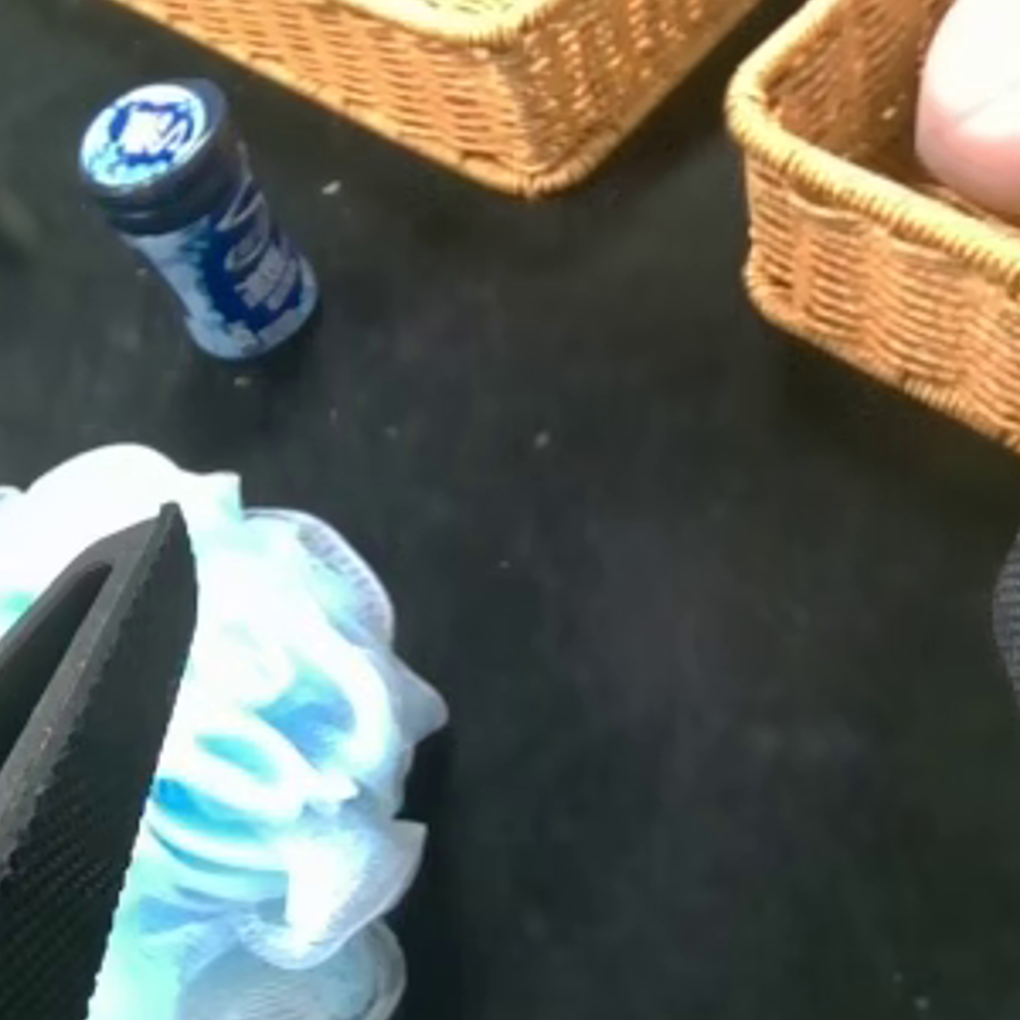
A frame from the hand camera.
To bring the pouf to the middle of the view, should the viewport pan left or right? Format: JSON

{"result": "left"}

If a waterline drawn on the image rose steadily from its bottom edge, which of the bottle at x=198, y=222 or the pouf would it reach last? Format: JSON

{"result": "the bottle"}

Suppose the pouf gets nudged to the left in the picture; would it end up more centred? Format: JSON

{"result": "no"}

If a sensor reports each object's distance from the lens in meters, which reading would be lower, the pouf or the bottle at x=198, y=222? Format: JSON

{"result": "the pouf"}

Which way should I slide the crop box to centre the bottle at x=198, y=222, left or right? Format: JSON

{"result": "left"}

If this photo were placed immediately to the left of another photo, would the bottle at x=198, y=222 be closer to the join than to this photo's outer edge? Format: JSON

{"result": "no"}

